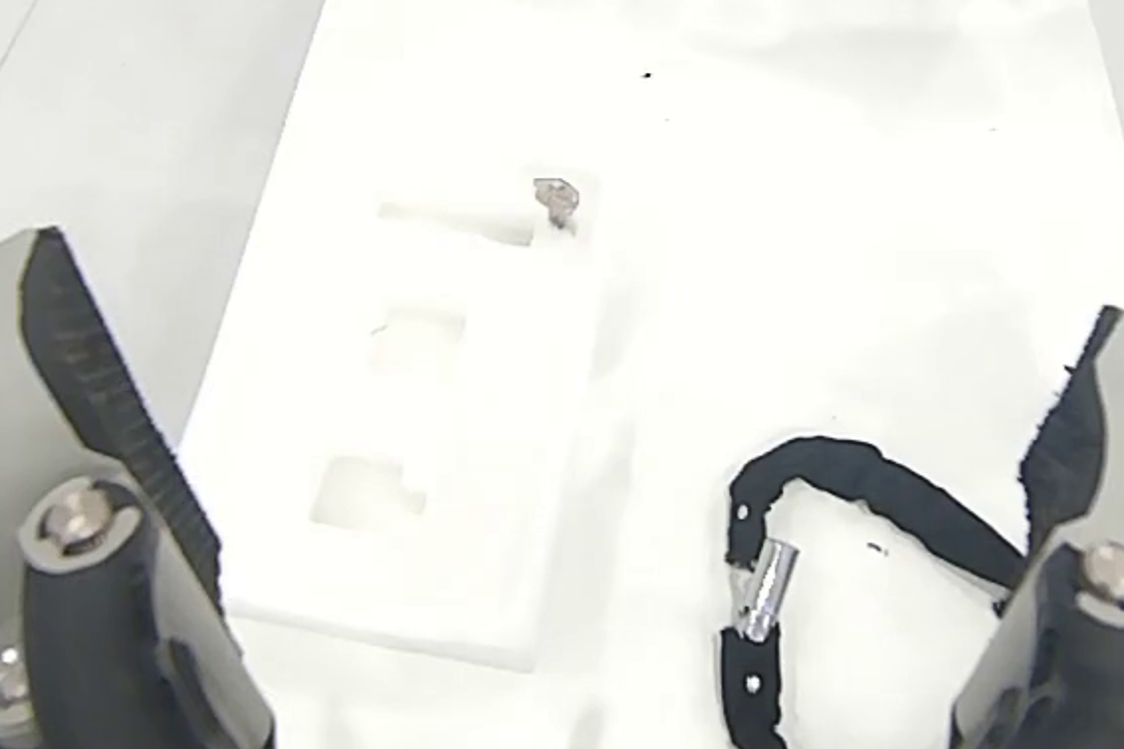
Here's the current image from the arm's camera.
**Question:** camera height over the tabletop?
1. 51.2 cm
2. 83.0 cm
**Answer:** 1

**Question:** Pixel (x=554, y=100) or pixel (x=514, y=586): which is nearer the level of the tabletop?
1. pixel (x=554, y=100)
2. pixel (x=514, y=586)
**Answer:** 1

